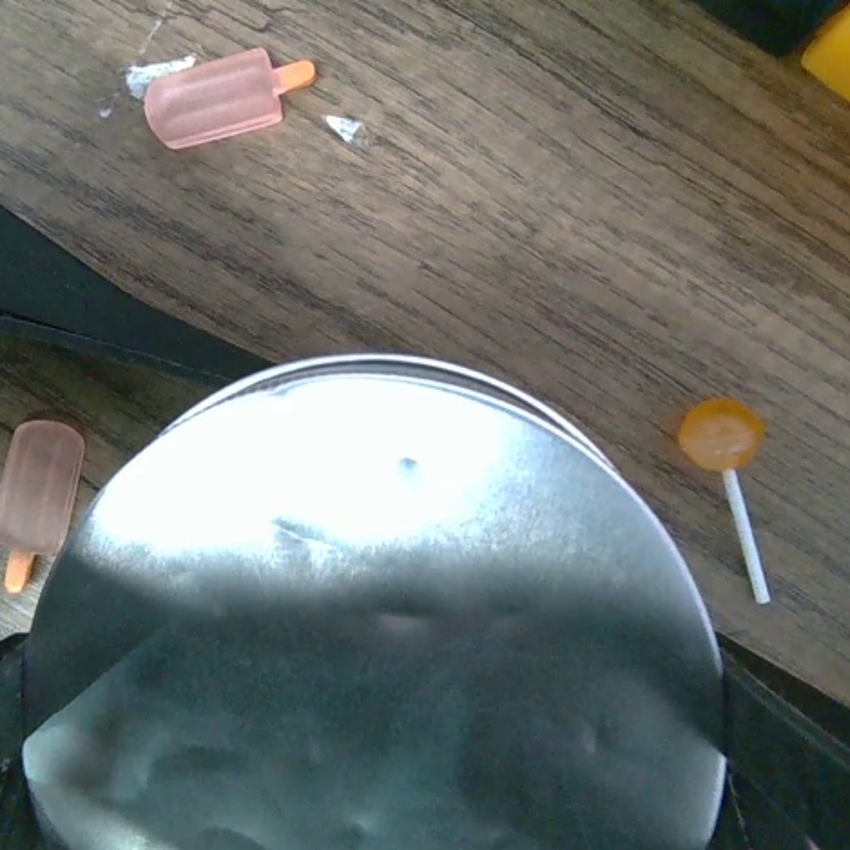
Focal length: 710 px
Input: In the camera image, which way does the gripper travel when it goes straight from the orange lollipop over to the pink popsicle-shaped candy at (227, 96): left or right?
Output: Left
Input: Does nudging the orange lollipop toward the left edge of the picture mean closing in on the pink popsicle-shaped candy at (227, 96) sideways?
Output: Yes
